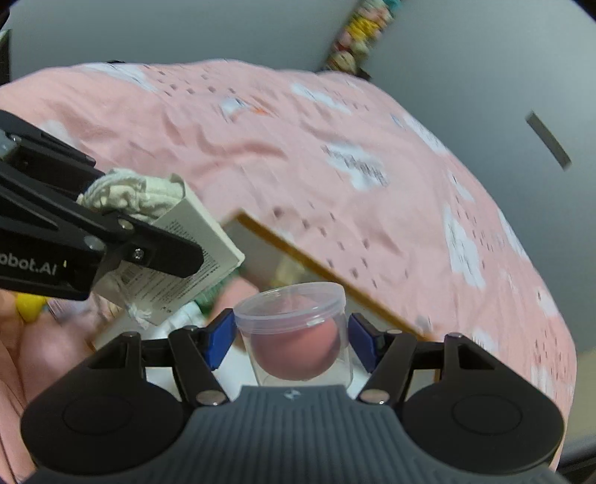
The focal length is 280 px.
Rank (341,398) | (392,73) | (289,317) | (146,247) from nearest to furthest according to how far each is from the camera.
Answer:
(341,398), (146,247), (289,317), (392,73)

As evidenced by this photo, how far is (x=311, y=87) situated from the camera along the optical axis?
0.77 metres

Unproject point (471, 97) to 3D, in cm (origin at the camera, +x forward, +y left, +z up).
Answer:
(140.1, -120.7, 104.9)

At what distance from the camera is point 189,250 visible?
0.371 feet

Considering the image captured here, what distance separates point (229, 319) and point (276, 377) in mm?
37

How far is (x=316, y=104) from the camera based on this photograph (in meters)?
0.67

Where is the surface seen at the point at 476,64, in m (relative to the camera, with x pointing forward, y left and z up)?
(1.252, -1.226, 1.255)

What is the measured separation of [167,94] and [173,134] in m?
0.15

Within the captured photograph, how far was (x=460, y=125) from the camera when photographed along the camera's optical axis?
5.087ft

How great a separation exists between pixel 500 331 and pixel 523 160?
152.6 cm

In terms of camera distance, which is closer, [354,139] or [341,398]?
[341,398]

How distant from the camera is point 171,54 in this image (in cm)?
107.8

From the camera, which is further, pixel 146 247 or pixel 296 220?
pixel 296 220

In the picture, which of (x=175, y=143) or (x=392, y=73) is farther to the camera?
(x=392, y=73)

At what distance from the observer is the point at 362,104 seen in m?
0.82

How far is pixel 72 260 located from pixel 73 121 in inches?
14.52

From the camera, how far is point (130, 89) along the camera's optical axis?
1.111 feet

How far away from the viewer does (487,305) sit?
1.890 feet

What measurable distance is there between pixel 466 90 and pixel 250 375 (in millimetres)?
2062

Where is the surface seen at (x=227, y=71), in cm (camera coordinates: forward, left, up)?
(63.2, 18.3, 49.3)

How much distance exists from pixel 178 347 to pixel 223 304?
23.6 centimetres

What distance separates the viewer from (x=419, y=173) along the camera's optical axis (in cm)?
59.9

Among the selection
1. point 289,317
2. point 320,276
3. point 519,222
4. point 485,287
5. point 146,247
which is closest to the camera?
point 146,247
